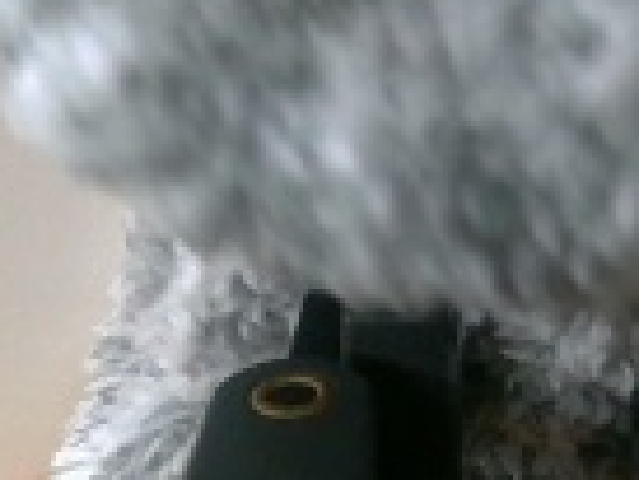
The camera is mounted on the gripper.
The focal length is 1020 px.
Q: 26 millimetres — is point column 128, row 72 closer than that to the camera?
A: no
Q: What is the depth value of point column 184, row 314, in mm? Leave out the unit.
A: 104
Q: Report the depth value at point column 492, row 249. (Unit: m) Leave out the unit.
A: 0.063
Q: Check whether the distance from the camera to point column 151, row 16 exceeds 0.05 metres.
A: yes
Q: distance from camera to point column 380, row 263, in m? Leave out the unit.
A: 0.065
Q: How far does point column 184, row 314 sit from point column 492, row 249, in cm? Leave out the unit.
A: 4.7
